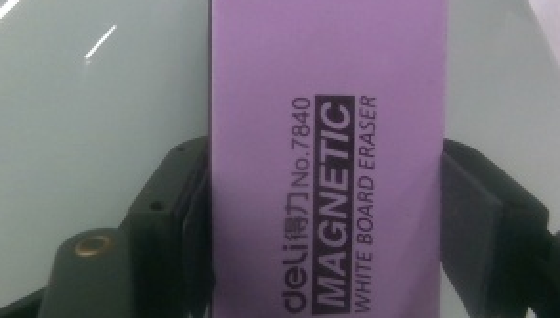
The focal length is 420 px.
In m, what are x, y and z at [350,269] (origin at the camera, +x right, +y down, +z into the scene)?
(0.015, 0.023, 0.086)

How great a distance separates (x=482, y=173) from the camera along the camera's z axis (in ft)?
0.26

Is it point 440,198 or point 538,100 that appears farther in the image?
point 538,100

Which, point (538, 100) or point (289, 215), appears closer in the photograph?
point (289, 215)

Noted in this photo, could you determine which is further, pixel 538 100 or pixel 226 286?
pixel 538 100

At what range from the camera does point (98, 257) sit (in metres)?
0.06

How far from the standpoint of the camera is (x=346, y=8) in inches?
3.32

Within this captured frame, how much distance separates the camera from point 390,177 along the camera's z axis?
8.7 cm

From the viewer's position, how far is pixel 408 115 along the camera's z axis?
0.286 ft

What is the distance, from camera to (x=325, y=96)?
8.5 cm

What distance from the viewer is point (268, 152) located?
0.08m

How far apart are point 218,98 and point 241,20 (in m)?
0.02

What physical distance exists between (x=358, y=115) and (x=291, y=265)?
0.03 metres

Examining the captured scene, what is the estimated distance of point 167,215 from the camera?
6.9 cm

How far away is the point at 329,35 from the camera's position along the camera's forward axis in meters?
0.08

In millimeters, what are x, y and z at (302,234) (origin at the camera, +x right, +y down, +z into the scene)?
(5, 15, 85)

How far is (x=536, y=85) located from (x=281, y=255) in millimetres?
190

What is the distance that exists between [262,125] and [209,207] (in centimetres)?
2.0

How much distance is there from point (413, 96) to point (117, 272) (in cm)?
6.5

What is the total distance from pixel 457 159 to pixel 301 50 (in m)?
0.04

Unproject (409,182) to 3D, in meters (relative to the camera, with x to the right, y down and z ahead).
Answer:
(0.027, 0.005, 0.088)
